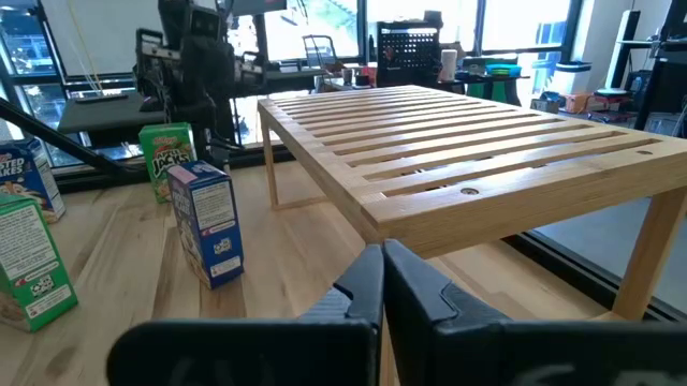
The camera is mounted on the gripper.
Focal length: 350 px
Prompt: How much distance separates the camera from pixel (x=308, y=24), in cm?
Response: Close to 334.9 centimeters.

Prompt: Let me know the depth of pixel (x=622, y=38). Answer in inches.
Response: Roughly 151.7 inches from the viewpoint.

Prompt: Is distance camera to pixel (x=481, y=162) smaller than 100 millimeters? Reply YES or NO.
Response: NO.

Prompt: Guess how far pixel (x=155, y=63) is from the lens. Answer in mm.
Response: I'd estimate 496 millimeters.

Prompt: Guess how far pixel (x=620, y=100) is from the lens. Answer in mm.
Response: 3717 millimeters or so.

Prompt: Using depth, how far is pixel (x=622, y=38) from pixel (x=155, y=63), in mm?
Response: I get 4972 millimeters.

